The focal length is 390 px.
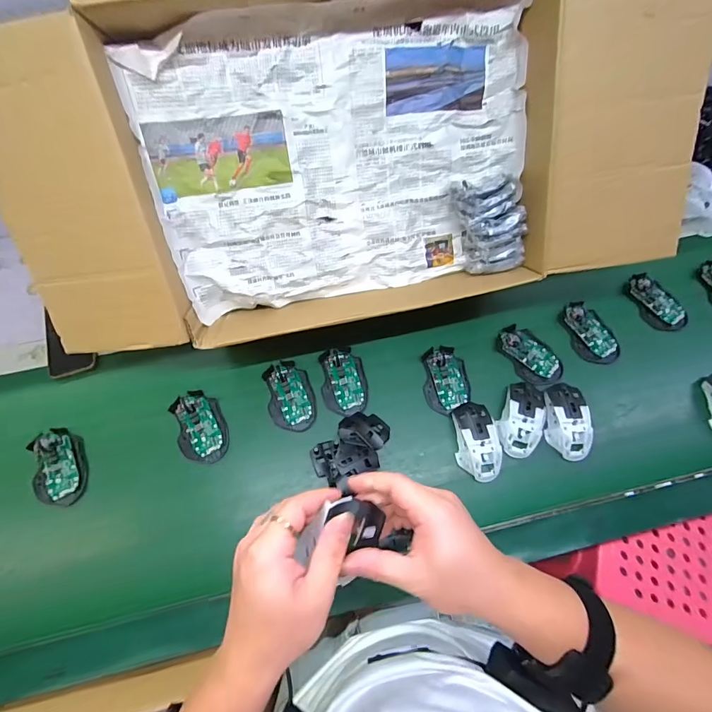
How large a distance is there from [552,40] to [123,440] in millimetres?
783

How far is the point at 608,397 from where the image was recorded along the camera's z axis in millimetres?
640

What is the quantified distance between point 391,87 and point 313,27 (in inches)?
4.51

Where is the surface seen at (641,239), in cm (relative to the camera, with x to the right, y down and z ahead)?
(39.0, -16.0, 54.0)

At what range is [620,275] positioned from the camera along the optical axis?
2.302ft

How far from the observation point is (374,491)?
1.106 feet

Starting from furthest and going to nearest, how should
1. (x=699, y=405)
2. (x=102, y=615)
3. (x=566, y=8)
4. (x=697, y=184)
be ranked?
(x=697, y=184) → (x=699, y=405) → (x=102, y=615) → (x=566, y=8)

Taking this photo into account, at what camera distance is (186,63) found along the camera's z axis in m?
0.46

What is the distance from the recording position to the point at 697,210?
2.364ft

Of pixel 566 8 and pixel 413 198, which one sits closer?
pixel 566 8

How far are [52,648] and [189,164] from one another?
66.3cm

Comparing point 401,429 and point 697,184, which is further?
point 697,184

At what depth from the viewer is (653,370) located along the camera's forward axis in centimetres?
65.1

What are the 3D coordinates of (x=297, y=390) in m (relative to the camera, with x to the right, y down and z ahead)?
(-0.093, 0.055, 0.630)

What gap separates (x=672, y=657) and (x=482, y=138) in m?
0.59

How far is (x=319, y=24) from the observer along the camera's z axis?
1.505 feet

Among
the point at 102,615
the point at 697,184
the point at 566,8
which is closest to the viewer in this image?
the point at 566,8

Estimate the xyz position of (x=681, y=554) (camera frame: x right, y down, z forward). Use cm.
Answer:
(65.8, 40.2, 79.7)

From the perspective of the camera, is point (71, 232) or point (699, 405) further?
point (699, 405)

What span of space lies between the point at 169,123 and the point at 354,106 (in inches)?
9.15

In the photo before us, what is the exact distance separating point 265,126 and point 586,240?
0.46m

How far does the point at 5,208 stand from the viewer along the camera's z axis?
1.501 feet

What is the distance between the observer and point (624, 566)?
790mm
